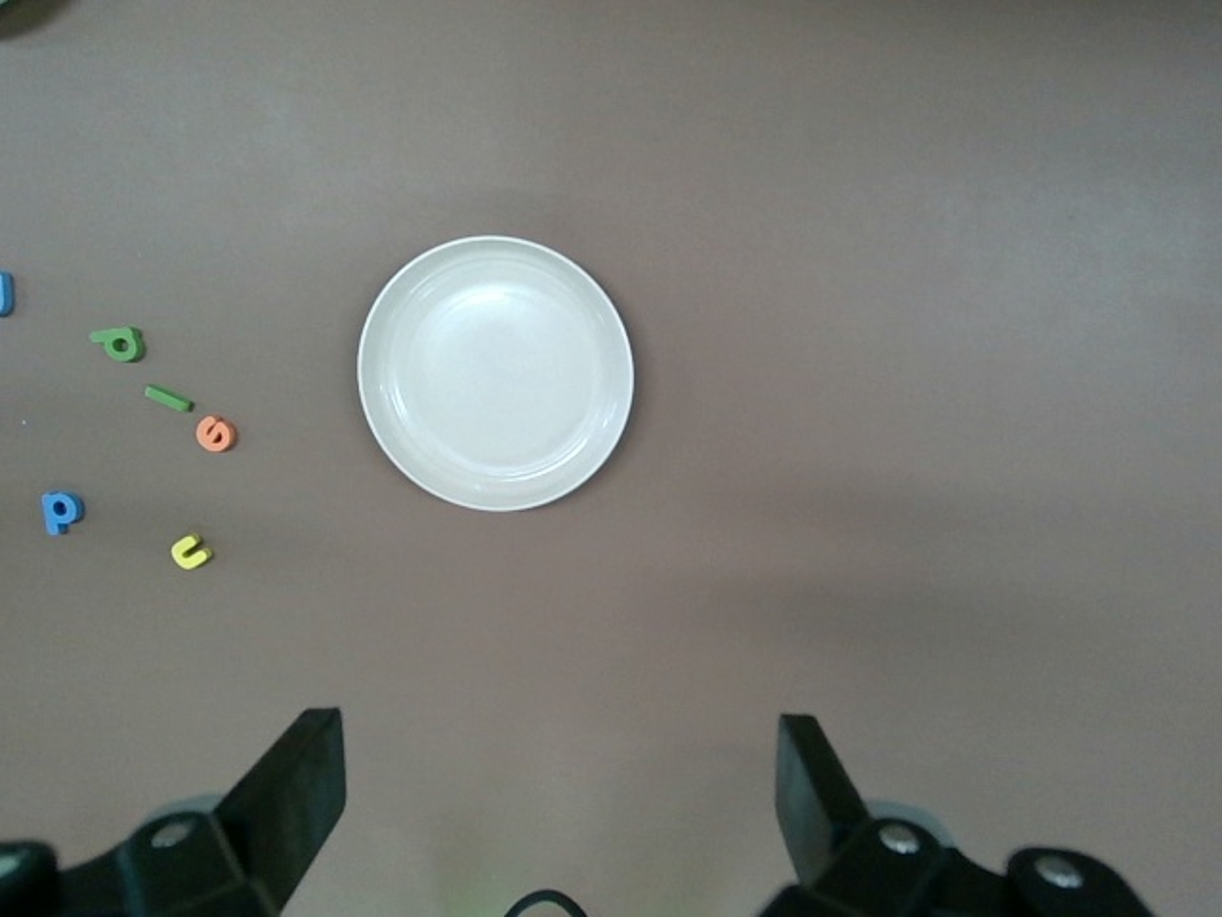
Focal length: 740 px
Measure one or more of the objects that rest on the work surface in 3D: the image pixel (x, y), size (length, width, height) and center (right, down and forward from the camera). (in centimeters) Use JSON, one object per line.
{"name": "white plate", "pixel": [495, 373], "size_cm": [19.7, 19.4, 1.6], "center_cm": [-8.5, -6.1, 55.2]}

